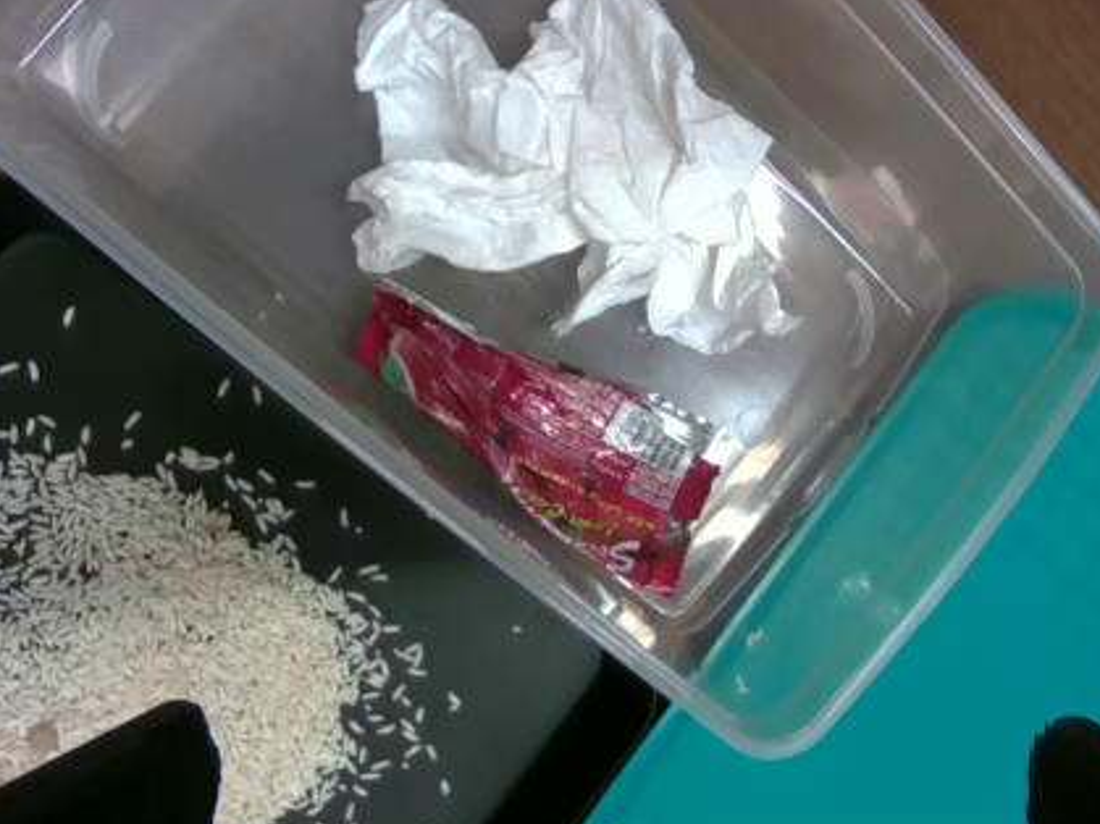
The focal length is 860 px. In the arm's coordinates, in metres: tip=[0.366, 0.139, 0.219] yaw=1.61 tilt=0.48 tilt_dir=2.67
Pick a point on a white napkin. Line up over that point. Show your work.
White napkin: at (568, 153)
Where the gripper would land: (502, 557)
Gap right in the image: about 0.025 m
Gap up in the image: about 0.117 m
Image right, in the arm's axes = (cos(yaw), sin(yaw)) = (cos(1.61), sin(1.61)) = (-0.039, 0.999)
Image up, in the arm's axes = (-sin(yaw), cos(yaw)) = (-0.999, -0.039)
Move = gap right * image right + gap up * image up = 0.025 * (-0.039, 0.999) + 0.117 * (-0.999, -0.039) = (-0.118, 0.020) m
New position = tip + move = (0.366, 0.139) + (-0.118, 0.020) = (0.248, 0.159) m
Length of the move = sqrt((-0.118)^2 + 0.020^2) = 0.120 m
Lined up before the move (within 0.02 m)? 0.120 >= 0.02, so no
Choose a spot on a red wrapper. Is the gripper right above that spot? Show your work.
Red wrapper: at (592, 450)
Where the gripper would land: (502, 557)
Gap right in the image: about 0.040 m
Gap up in the image: about 0.024 m
Image right, in the arm's axes = (cos(yaw), sin(yaw)) = (cos(1.61), sin(1.61)) = (-0.039, 0.999)
Image up, in the arm's axes = (-sin(yaw), cos(yaw)) = (-0.999, -0.039)
Move = gap right * image right + gap up * image up = 0.040 * (-0.039, 0.999) + 0.024 * (-0.999, -0.039) = (-0.026, 0.039) m
New position = tip + move = (0.366, 0.139) + (-0.026, 0.039) = (0.340, 0.178) m
Length of the move = sqrt((-0.026)^2 + 0.039^2) = 0.047 m
Lined up (within 0.02 m)? 0.047 >= 0.02, so no
